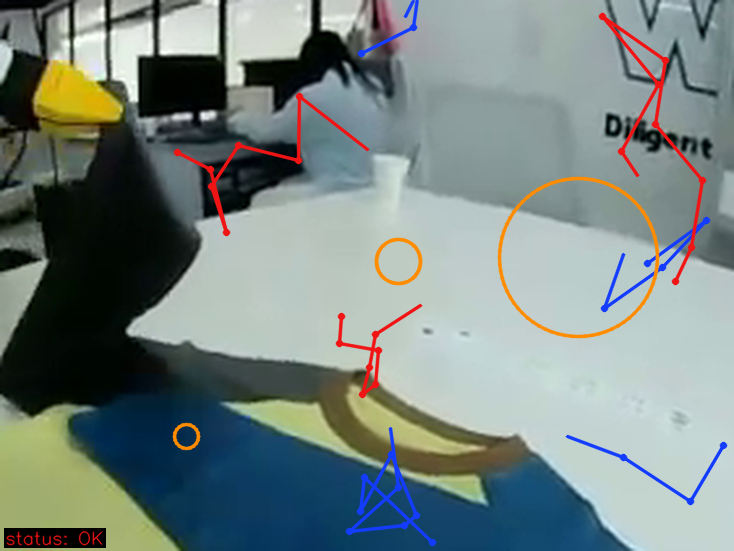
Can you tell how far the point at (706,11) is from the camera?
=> 192.5 cm
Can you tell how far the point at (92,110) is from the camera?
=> 24.0 cm
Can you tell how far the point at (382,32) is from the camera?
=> 254.0 cm
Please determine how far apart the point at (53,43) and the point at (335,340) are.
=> 685.4 cm
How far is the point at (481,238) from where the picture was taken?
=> 80.3 cm
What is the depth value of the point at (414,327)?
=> 48.8 cm
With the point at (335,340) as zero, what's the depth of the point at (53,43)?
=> 501.5 cm
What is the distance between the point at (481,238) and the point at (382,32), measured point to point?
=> 207.9 cm
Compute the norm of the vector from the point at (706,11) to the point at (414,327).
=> 242.9 cm
